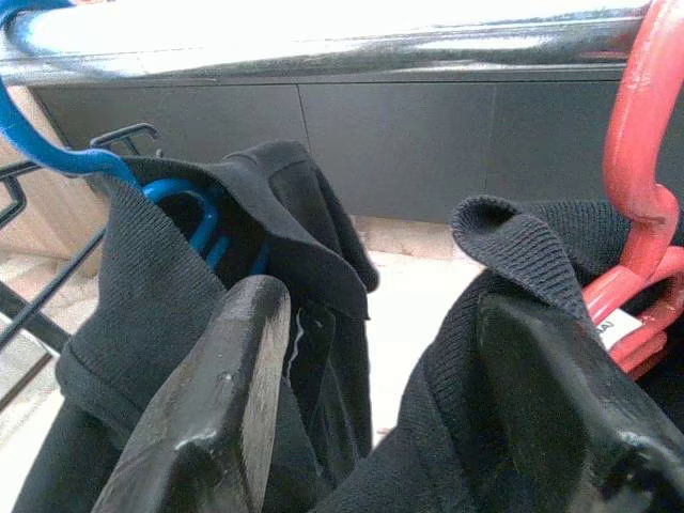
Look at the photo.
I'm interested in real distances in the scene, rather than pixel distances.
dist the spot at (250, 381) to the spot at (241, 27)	9.7 cm
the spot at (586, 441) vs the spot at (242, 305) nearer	The spot at (586, 441)
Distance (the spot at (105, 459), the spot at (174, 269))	6.3 cm
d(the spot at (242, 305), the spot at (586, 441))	6.1 cm
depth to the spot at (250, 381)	6.5 cm
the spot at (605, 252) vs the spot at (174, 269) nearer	The spot at (605, 252)
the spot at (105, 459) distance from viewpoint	13.4 cm
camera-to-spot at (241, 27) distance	11.7 cm
